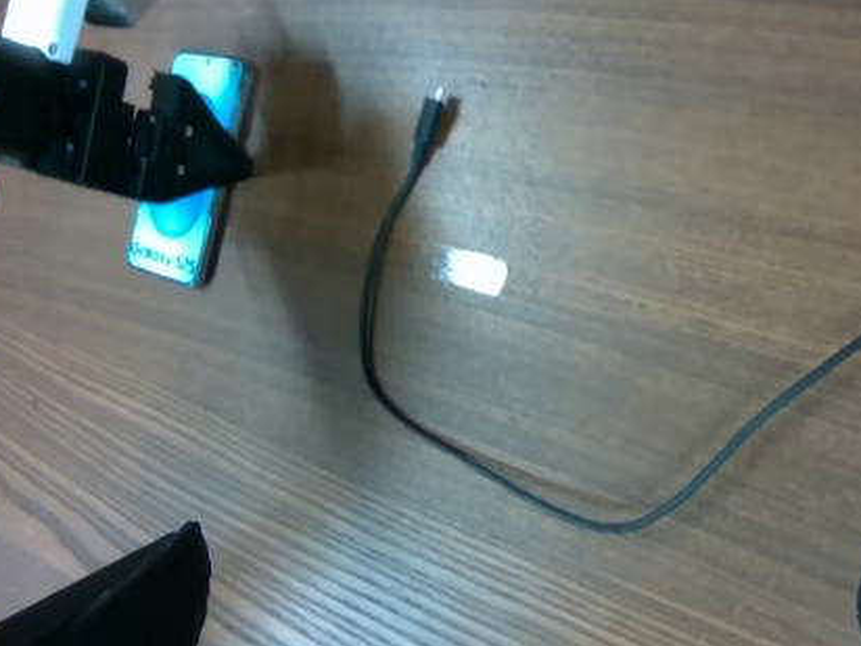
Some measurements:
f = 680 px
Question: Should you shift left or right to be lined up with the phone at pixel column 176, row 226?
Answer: left

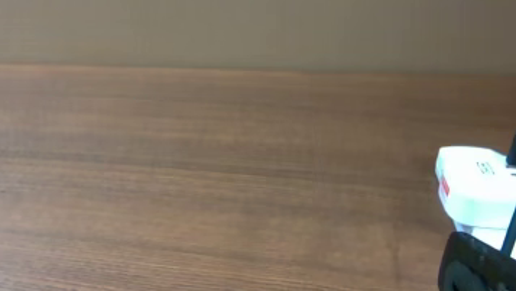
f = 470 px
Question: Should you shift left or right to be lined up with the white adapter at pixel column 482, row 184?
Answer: right

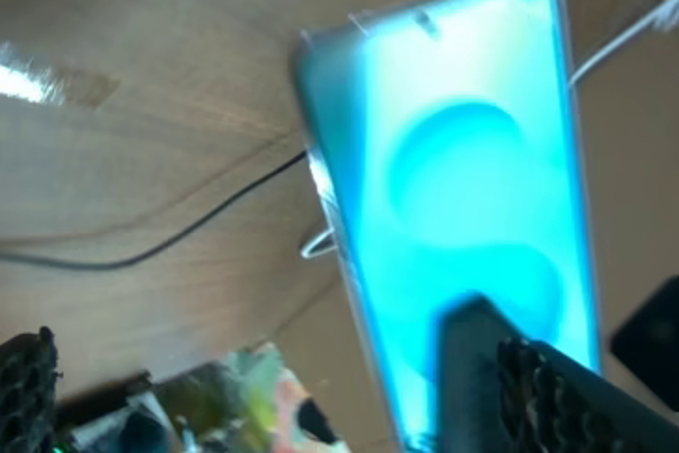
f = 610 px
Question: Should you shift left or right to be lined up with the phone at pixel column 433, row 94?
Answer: right

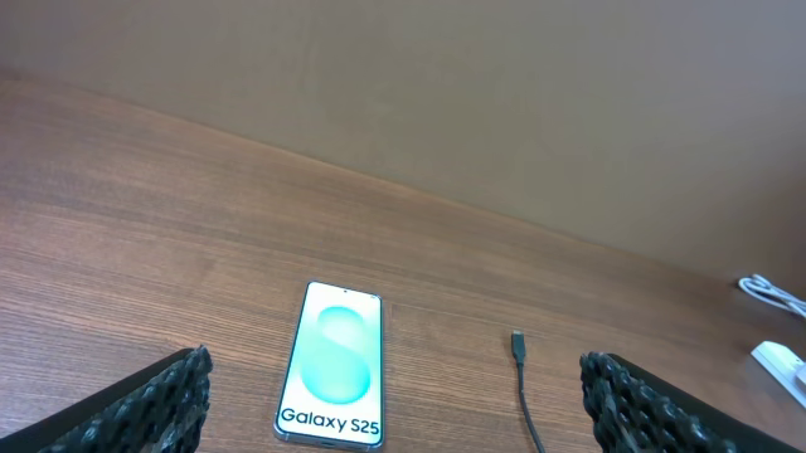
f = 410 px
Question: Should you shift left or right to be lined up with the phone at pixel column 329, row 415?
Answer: left

